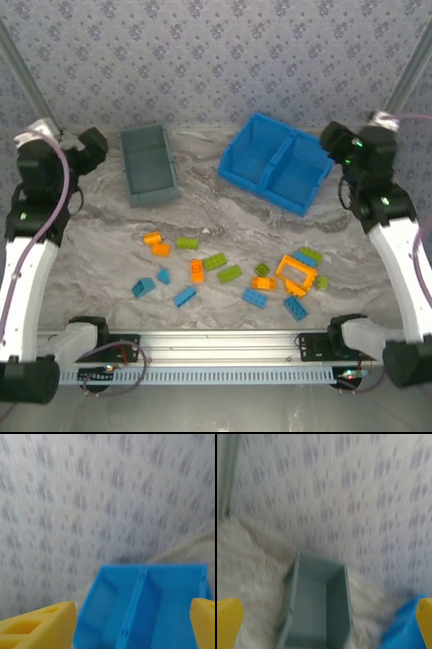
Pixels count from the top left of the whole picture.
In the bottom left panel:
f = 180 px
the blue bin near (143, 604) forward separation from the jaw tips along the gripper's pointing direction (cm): 24.1
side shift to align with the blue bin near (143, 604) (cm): 3.1 right
